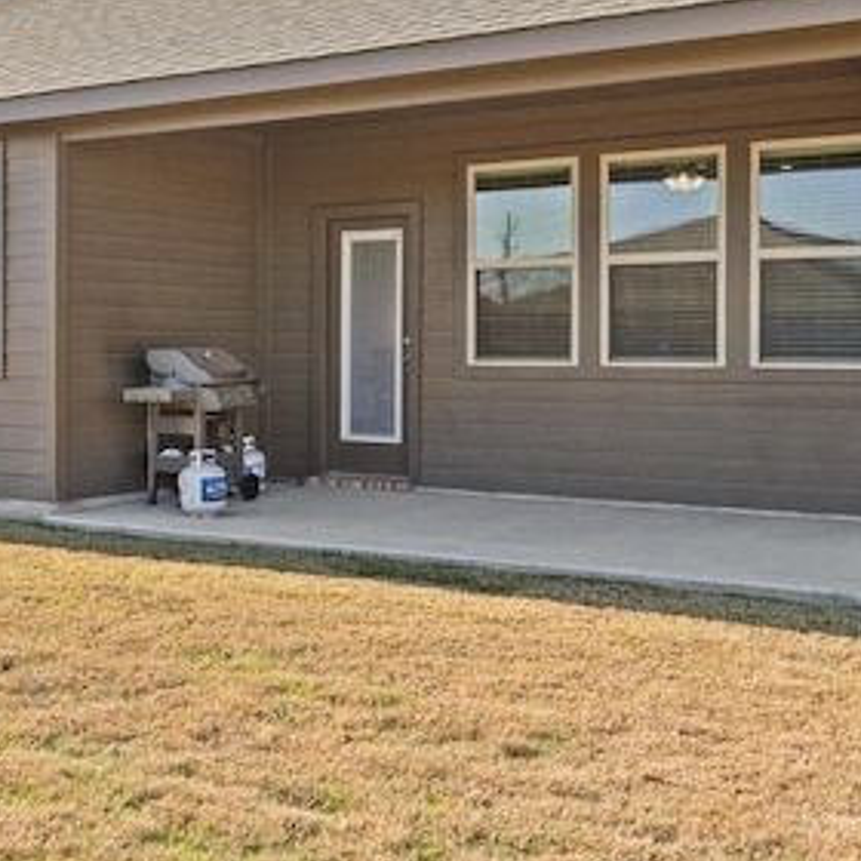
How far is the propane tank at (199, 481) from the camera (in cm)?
766.8
